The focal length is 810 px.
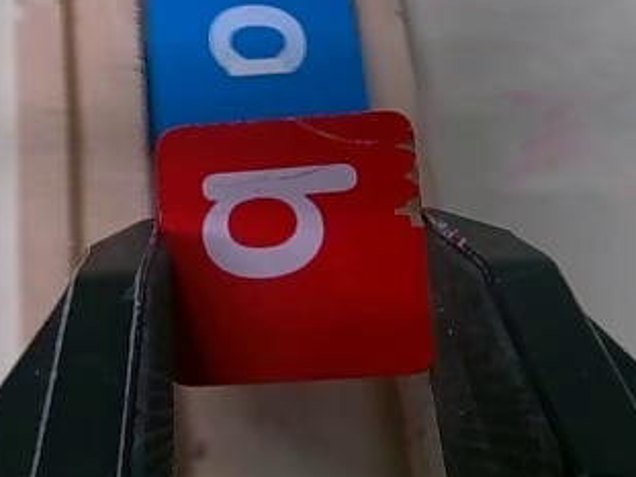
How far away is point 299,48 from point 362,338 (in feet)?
0.170

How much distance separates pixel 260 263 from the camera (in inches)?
3.68

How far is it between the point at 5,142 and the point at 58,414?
3.00 inches

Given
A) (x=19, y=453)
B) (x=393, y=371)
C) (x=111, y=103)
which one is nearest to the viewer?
(x=19, y=453)

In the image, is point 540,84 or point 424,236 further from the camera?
point 540,84

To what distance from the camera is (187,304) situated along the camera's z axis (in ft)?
0.301

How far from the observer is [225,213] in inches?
3.73

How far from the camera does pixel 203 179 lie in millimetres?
96

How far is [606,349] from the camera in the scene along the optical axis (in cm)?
7.1

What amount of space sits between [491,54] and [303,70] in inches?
1.63

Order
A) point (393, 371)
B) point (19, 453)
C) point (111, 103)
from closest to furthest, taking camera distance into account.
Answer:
point (19, 453), point (393, 371), point (111, 103)

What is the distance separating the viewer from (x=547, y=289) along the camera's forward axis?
77 millimetres

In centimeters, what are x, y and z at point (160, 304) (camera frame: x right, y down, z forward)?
(-1.7, 0.7, 8.4)

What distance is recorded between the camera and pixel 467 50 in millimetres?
146

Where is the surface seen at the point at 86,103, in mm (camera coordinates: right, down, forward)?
(-37, -21, 124)

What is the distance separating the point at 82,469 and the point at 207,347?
32 millimetres

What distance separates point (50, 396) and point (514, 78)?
0.107 metres

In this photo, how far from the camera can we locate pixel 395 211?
0.096m

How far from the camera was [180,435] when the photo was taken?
0.363ft

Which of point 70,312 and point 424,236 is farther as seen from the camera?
point 424,236

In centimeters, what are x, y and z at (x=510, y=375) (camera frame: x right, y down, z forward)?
(1.6, 1.2, 7.1)

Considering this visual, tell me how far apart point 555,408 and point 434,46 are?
92 mm

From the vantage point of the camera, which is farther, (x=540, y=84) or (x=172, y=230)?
(x=540, y=84)
